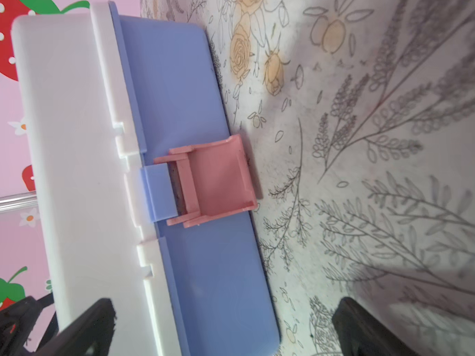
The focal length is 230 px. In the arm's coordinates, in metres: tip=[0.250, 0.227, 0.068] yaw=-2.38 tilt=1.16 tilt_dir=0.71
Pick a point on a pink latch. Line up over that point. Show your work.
Pink latch: pixel (210, 177)
Going straight down, the gripper lands at: (326, 268)
Gap right in the image ≈ -0.075 m
Gap up in the image ≈ 0.022 m
Image right, in the arm's axes = (cos(yaw), sin(yaw)) = (cos(-2.38), sin(-2.38)) = (-0.724, -0.690)
Image up, in the arm's axes = (-sin(yaw), cos(yaw)) = (0.690, -0.724)
Move = gap right * image right + gap up * image up = -0.075 * (-0.724, -0.690) + 0.022 * (0.690, -0.724) = (0.069, 0.036) m
Goal = tip + move = (0.250, 0.227) + (0.069, 0.036) = (0.319, 0.263) m
Distance to move = sqrt(0.069^2 + 0.036^2) = 0.078 m
Lined up before moving (within 0.02 m)? 0.078 >= 0.02, so no
